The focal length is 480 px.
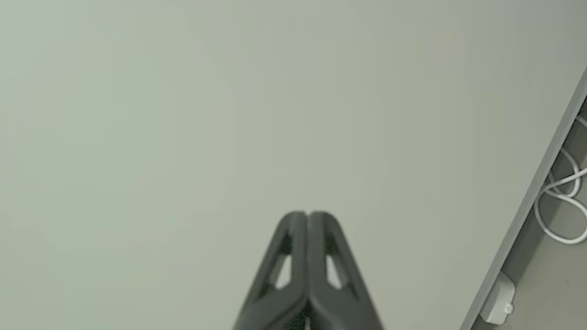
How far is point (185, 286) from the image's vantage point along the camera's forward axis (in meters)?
0.86

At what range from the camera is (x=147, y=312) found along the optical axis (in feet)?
2.92

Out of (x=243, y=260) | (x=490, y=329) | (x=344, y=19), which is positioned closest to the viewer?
(x=344, y=19)

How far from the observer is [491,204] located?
78.6cm

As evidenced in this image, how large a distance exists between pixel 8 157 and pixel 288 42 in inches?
18.44

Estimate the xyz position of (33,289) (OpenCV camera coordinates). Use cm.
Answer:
(-47.5, 22.7, 86.9)

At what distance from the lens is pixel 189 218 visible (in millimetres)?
801

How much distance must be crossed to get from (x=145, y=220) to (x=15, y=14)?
35.0 centimetres

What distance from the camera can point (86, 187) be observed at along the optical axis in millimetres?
775

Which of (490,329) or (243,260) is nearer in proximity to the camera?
(243,260)

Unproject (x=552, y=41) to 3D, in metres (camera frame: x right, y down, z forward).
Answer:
(0.364, -0.174, 0.671)

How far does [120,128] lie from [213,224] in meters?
0.21

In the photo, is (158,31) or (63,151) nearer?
(158,31)

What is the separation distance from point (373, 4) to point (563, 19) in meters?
0.27

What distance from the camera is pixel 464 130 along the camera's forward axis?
0.73 meters

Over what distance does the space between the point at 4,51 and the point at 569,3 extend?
0.78 m

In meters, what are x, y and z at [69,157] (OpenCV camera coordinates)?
(-0.348, -0.011, 0.754)

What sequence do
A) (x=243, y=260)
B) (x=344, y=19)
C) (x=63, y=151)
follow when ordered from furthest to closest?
(x=243, y=260), (x=63, y=151), (x=344, y=19)

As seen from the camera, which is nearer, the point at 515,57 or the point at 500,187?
the point at 515,57

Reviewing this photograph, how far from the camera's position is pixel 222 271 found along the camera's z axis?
85.0 cm

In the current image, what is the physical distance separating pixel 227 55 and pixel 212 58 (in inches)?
0.83

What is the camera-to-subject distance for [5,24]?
2.188 feet

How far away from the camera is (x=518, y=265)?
0.89 meters
